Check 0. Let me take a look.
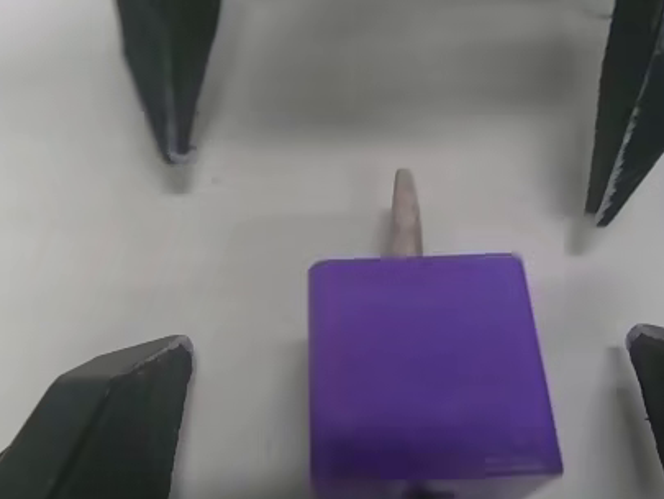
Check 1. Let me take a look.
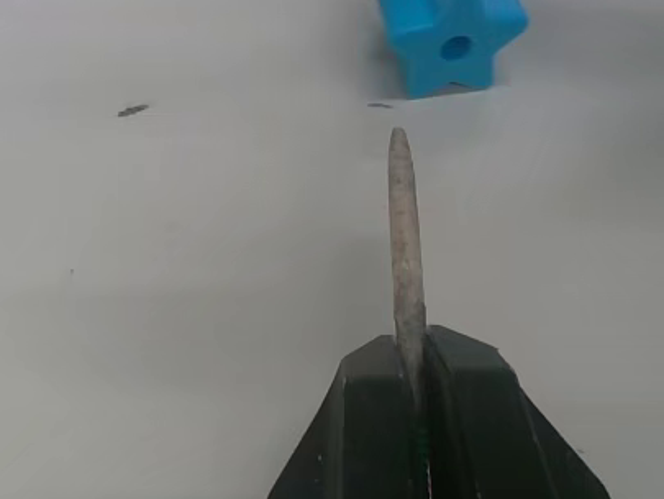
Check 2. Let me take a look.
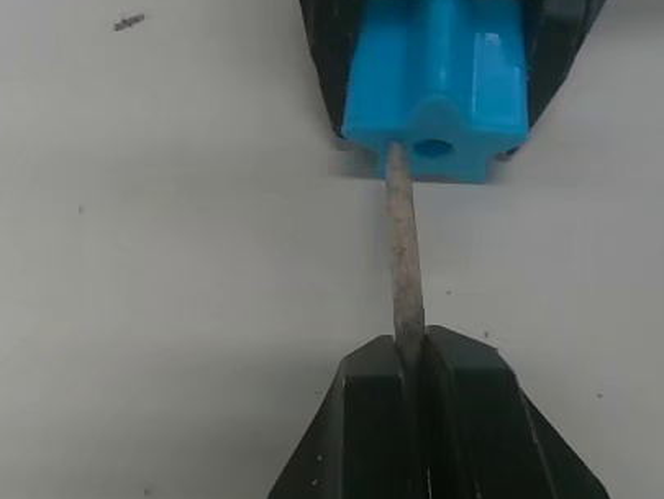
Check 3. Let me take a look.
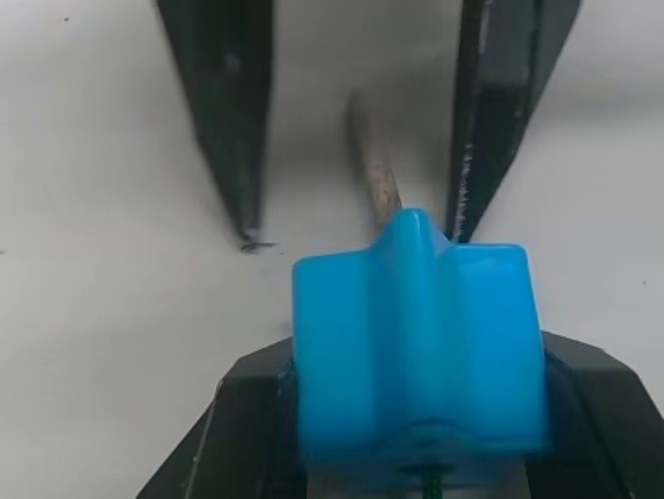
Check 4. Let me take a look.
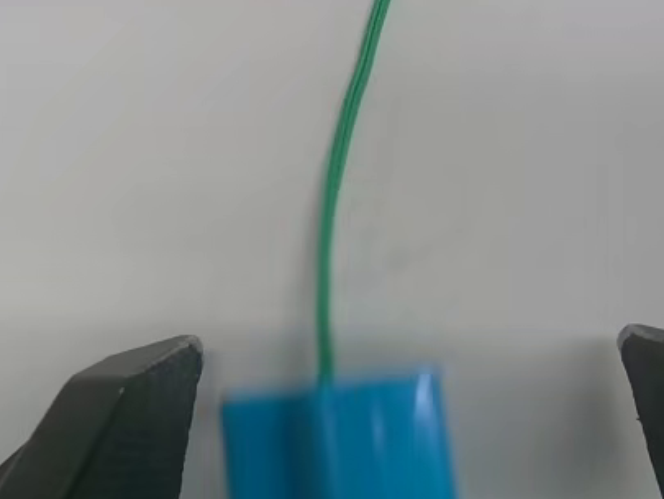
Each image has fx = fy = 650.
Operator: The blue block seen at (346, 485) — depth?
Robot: By my estimate, the blue block seen at (346, 485) is 8.4 cm from the camera.
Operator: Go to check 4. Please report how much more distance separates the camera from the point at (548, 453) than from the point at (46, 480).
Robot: The difference in camera distance, the point at (548, 453) minus the point at (46, 480), is 3.6 cm.
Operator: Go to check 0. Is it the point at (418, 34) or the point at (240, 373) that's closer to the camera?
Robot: Between the point at (418, 34) and the point at (240, 373), the one more in the foreground is the point at (240, 373).
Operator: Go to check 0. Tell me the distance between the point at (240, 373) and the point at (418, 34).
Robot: From the point at (240, 373) to the point at (418, 34) it is 8.6 cm.
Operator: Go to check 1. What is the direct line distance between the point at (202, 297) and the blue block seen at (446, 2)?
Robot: The estimated distance from the blue block seen at (446, 2) to the point at (202, 297) is 8.5 cm.
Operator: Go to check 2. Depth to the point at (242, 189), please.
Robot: From where the picture was taken, the point at (242, 189) is about 14.2 cm away.
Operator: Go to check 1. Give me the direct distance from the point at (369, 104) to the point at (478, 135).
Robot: The 3D distance between the point at (369, 104) and the point at (478, 135) comes to 2.9 cm.
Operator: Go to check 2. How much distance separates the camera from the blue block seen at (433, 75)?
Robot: In camera coordinates, the blue block seen at (433, 75) has a depth of 11.2 cm.
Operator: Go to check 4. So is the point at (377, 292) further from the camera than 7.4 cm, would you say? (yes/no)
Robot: yes
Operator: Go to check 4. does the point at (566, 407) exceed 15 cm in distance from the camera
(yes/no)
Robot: no
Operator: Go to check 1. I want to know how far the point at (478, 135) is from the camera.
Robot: The z-distance from the camera to the point at (478, 135) is 16.2 cm.
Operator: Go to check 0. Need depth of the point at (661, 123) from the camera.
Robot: By my estimate, the point at (661, 123) is 9.8 cm from the camera.
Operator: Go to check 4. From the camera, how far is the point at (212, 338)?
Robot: The point at (212, 338) lies at roughly 10.9 cm from the camera.
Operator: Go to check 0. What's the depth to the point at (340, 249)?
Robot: From the lens, the point at (340, 249) is about 11.8 cm away.
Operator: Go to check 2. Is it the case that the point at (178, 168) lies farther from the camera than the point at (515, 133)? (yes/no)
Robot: yes
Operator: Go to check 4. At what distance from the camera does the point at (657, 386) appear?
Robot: The point at (657, 386) sits 8.6 cm from the camera.
